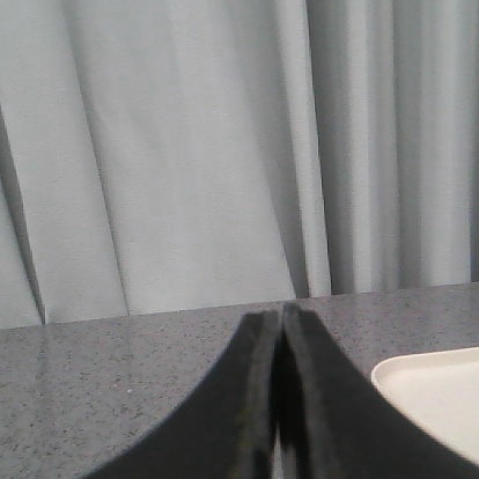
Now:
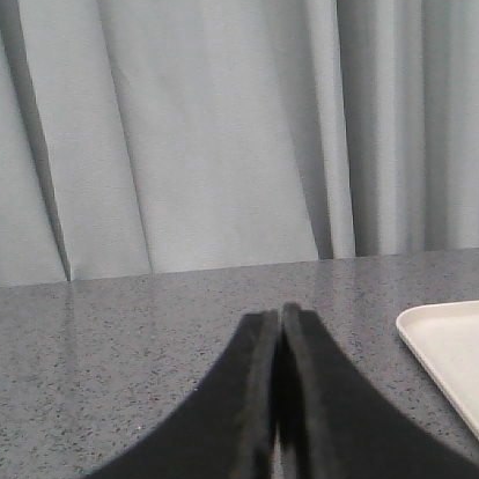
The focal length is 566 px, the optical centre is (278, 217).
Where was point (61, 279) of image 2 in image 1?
[36, 322]
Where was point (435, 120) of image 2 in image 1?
[408, 160]
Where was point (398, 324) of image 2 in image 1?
[373, 377]
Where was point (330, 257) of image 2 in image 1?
[306, 296]
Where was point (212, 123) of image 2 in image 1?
[189, 165]
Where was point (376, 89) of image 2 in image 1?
[350, 131]
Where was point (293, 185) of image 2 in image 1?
[269, 225]
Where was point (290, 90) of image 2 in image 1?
[267, 132]
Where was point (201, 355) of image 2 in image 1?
hidden
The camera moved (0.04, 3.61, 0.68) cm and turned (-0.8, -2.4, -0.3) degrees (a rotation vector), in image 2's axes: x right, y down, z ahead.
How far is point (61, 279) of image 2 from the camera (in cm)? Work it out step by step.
Match in image 1: (36, 322)
Lens distortion: small
With the camera's turn undone = (36, 322) rotated by (0.8, 2.4, 0.3) degrees = (64, 311)
Disparity in y = 311 - 279 = 32 px
Pixels from centre = 311 - 217 = 94 px
Depth = (focal length × move down - pixels from centre × move ahead) / disparity = (566 × 3.61 - 94 × 0.68) / 32 = (2043.26 - 63.92) / 32 = 1979.34 / 32 = 61.9 cm
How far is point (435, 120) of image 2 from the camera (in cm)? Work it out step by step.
Match in image 1: (408, 160)
Lens distortion: small
With the camera's turn undone = (408, 160) rotated by (0.8, 2.4, 0.3) degrees = (434, 152)
Disparity in y = 152 - 120 = 32 px
Pixels from centre = 152 - 217 = -65 px
Depth = (focal length × move down - pixels from centre × move ahead) / disparity = (566 × 3.61 - (-65) × 0.68) / 32 = (2043.26 - (-44.2)) / 32 = 2087.46 / 32 = 65.2 cm
